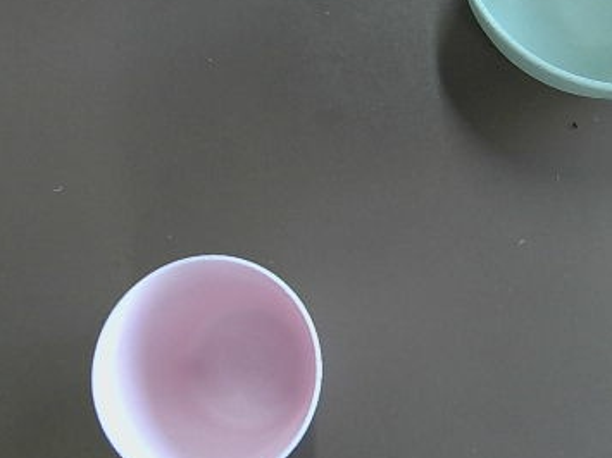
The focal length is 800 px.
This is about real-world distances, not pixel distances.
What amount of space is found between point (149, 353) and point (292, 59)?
0.149 metres

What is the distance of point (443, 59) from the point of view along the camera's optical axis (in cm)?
36.1

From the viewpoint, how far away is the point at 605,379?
0.334m

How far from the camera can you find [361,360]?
0.345 meters

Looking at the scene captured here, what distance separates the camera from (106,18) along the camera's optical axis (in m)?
0.380

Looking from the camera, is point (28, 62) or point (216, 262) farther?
point (28, 62)

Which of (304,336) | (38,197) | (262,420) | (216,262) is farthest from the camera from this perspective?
(38,197)

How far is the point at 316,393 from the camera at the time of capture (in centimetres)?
26.4

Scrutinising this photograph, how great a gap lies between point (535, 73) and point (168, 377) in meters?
0.192

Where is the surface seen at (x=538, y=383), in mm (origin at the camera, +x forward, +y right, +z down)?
(337, 99, 65)

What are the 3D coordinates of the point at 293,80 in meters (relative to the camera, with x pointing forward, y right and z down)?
(0.367, -0.006, -0.069)

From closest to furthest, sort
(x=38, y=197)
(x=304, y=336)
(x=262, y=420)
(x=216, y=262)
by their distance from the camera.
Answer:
(x=216, y=262) → (x=304, y=336) → (x=262, y=420) → (x=38, y=197)

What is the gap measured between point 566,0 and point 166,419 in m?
0.248

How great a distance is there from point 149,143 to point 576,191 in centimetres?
19.4

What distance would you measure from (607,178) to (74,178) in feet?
0.788

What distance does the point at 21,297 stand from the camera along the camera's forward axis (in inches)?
14.34

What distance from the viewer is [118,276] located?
36.1cm

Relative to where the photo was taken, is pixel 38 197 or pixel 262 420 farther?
pixel 38 197

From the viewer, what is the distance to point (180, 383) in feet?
1.117

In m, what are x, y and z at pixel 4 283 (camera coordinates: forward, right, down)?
(0.366, -0.135, 0.024)

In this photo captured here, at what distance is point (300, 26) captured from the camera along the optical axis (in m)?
0.370

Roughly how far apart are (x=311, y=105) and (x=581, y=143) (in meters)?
0.123

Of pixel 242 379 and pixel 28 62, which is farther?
pixel 28 62
